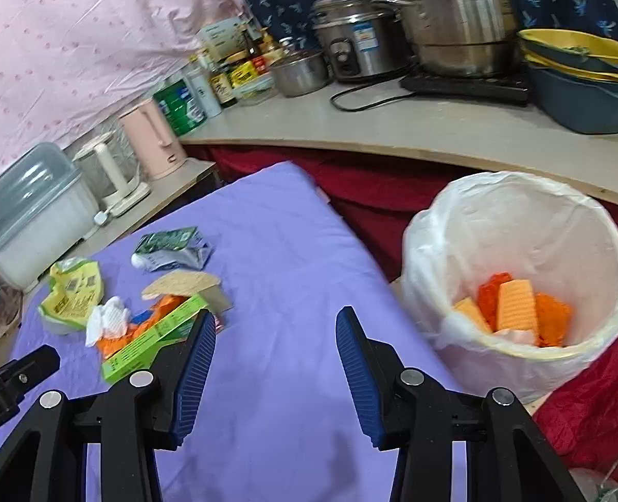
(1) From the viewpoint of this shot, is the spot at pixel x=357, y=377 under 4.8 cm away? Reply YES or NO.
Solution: NO
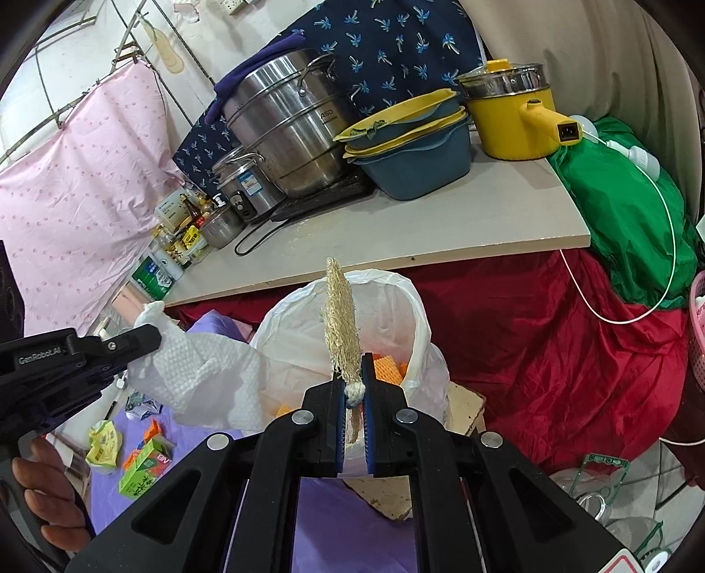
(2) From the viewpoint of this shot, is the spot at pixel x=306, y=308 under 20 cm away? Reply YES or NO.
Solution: NO
